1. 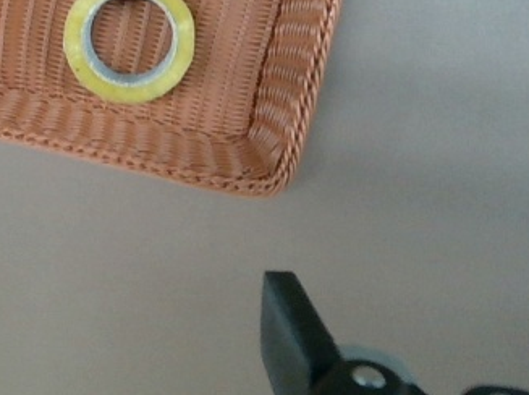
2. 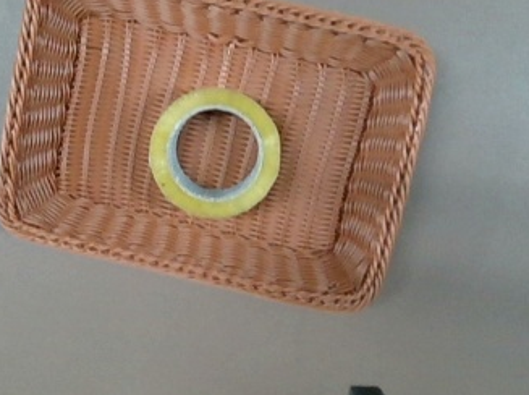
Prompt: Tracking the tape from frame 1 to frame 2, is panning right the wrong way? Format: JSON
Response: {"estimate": "no"}

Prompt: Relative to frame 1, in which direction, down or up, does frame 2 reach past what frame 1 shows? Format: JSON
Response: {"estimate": "up"}

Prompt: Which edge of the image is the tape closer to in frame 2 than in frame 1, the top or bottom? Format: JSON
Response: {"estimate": "bottom"}

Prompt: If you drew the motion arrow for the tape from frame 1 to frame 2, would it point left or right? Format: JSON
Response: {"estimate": "right"}

